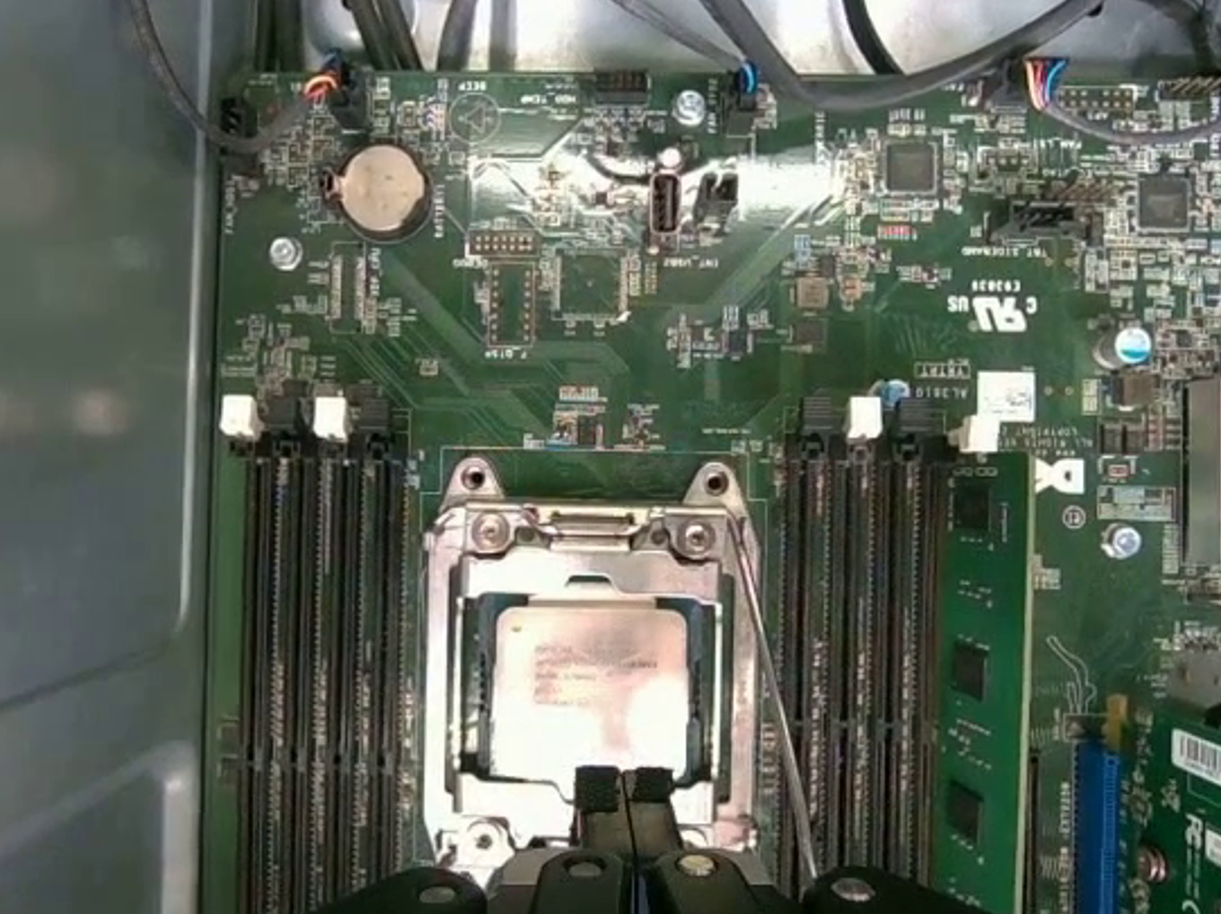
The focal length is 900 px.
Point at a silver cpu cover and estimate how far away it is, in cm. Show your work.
Location: (590, 626)
Opposite edges: (426, 669), (758, 672)
Span in the image = √((758 - 426)² + (672 - 669)²) = 332 px
True span ≈ 7.6 cm
Depth = focal length · true span / span in the image = 900 · 7.6 / 332 = 20.6 cm
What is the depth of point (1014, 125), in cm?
20.7
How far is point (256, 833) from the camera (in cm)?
20.7
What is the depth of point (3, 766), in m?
0.143
